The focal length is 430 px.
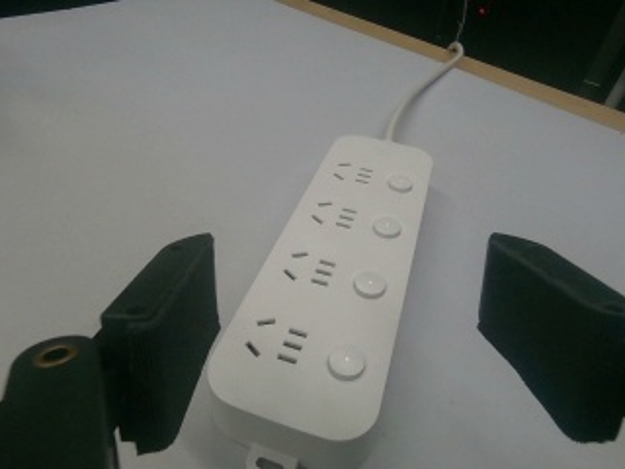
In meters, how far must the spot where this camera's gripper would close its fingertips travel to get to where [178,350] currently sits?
0.050

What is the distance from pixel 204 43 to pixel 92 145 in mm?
229

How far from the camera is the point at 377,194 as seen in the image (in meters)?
0.245

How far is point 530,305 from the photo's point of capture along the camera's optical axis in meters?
0.084

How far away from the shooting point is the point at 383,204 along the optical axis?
24.0cm

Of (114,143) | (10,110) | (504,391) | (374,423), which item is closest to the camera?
(374,423)

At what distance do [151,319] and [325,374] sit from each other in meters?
0.106

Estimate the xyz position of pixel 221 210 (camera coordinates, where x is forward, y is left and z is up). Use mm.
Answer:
(274, 59, 16)

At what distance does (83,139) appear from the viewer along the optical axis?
32.1cm

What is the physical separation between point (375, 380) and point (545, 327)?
0.091m

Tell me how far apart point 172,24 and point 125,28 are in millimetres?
56

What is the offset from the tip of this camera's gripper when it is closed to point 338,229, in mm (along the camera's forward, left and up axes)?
(109, -8, 9)

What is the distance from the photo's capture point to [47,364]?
0.061m

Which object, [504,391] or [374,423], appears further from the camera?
[504,391]

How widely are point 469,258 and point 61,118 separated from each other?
1.087ft

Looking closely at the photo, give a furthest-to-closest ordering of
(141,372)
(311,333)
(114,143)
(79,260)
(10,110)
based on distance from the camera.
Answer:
(10,110) → (114,143) → (79,260) → (311,333) → (141,372)

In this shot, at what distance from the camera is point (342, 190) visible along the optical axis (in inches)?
9.70

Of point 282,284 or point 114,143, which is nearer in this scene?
point 282,284

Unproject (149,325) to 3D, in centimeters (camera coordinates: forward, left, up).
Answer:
(6.7, 2.6, -1.4)

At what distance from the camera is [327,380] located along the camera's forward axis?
15.9 cm

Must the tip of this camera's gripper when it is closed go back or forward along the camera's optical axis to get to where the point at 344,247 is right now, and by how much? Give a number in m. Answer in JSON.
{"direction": "forward", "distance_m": 0.100}

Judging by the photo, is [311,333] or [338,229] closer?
[311,333]

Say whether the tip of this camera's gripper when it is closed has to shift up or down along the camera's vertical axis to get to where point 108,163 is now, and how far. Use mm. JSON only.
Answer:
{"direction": "up", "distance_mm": 58}

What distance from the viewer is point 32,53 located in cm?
43.1

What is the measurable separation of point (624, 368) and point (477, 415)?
133 millimetres

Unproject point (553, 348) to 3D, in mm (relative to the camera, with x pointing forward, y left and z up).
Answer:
(79, -44, -21)

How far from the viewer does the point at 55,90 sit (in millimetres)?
377
